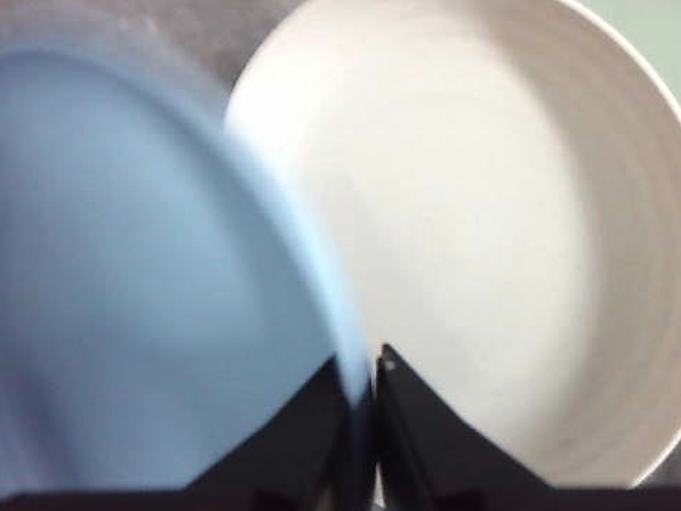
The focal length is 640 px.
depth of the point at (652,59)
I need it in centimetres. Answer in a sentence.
The camera sees the point at (652,59) at a depth of 32.0 centimetres.
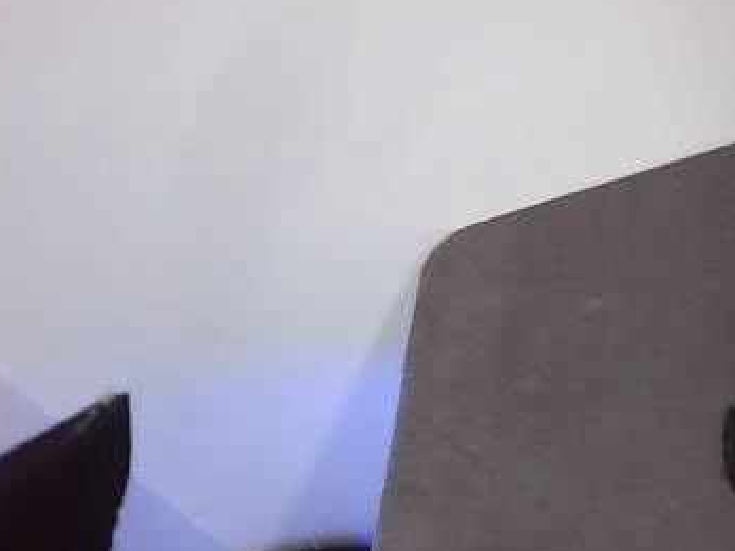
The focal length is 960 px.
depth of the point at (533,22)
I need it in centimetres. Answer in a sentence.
The camera sees the point at (533,22) at a depth of 80.0 centimetres.
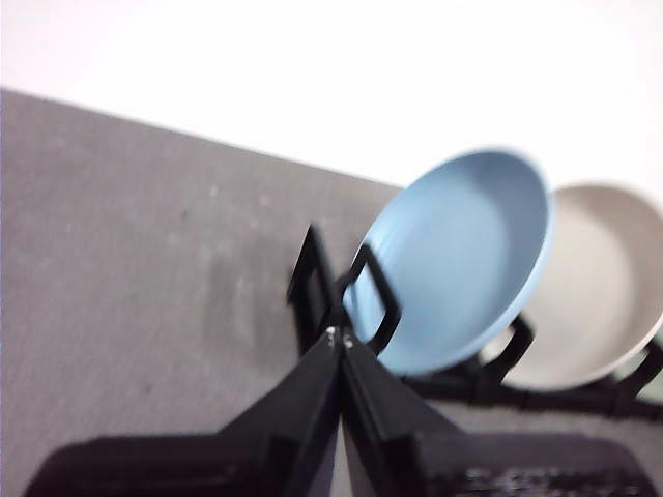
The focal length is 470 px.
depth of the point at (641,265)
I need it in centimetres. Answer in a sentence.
The camera sees the point at (641,265) at a depth of 38.4 centimetres.
